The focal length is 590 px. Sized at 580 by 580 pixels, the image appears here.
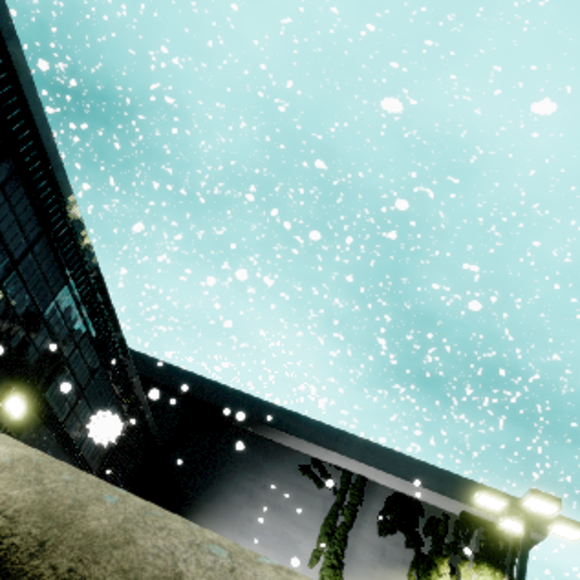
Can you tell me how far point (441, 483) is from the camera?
56.8ft

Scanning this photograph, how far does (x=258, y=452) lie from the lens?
1853cm

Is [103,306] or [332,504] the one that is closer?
[103,306]

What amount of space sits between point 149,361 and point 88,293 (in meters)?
9.74

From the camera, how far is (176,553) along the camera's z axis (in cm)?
231

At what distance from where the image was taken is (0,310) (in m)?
7.76

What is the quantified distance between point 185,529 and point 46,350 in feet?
25.0

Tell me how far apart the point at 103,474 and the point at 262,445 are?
6731 mm

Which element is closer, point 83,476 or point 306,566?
point 83,476

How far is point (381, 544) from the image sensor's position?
1724 centimetres

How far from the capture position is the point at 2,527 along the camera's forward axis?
7.28 ft

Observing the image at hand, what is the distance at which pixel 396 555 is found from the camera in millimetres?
17090

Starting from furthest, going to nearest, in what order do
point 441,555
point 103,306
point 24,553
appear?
1. point 441,555
2. point 103,306
3. point 24,553

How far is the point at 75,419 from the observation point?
36.1 ft

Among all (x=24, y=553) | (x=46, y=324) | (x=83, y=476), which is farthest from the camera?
(x=46, y=324)

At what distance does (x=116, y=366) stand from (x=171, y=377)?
7.20 metres

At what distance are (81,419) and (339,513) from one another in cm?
926

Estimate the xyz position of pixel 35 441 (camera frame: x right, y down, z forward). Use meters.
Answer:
(-4.28, 2.52, 9.52)

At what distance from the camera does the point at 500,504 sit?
15608mm

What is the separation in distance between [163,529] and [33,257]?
6.68 m

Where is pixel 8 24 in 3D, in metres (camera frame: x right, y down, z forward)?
(-3.06, -2.86, 5.87)

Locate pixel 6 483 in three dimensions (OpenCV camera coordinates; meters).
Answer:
(-1.19, 0.80, 2.38)

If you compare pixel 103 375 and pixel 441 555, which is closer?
pixel 103 375
